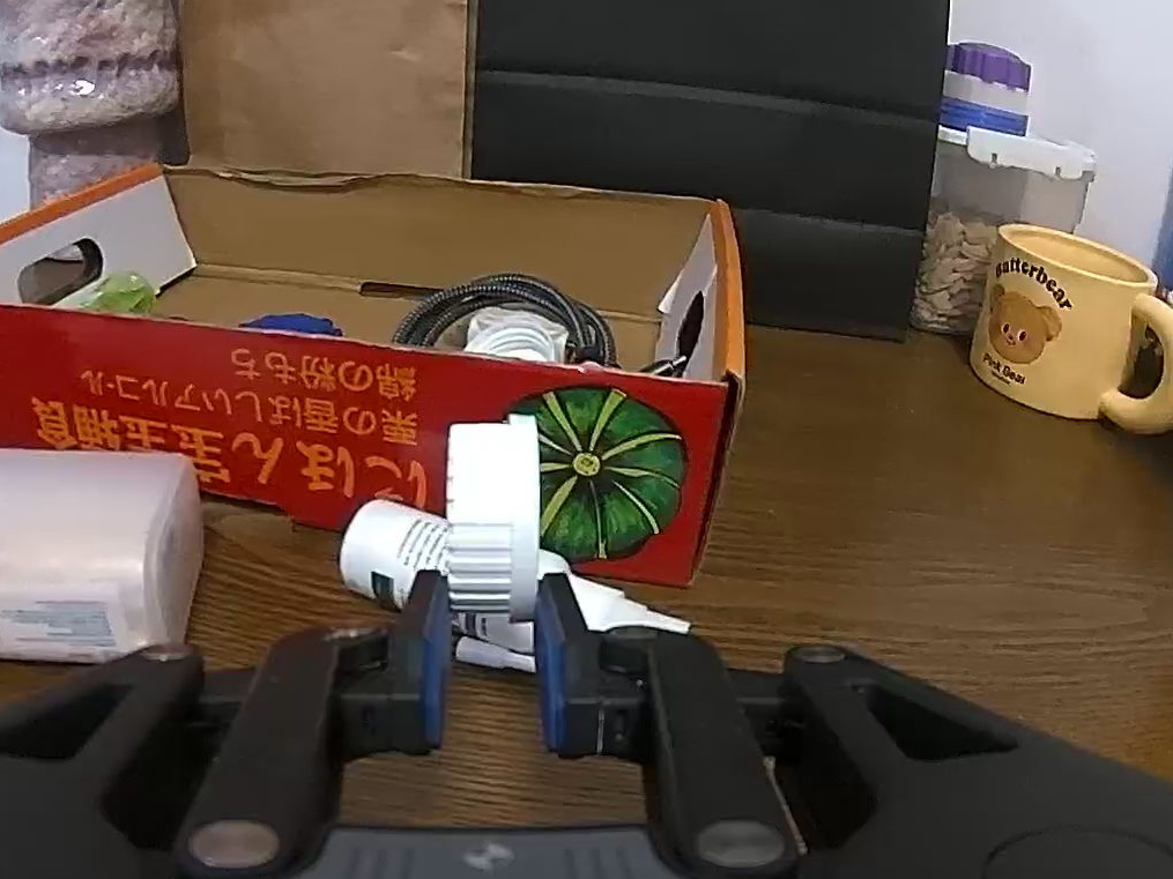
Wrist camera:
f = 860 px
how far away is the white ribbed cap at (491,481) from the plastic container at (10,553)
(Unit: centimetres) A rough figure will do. Just about 14 cm.
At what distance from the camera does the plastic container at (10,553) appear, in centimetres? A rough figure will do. Roughly 20 cm from the viewpoint.
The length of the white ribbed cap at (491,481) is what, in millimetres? About 30 mm, I think.
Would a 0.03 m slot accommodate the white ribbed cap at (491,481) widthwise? Yes.
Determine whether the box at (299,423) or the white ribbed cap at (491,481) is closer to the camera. The white ribbed cap is nearer the lens.
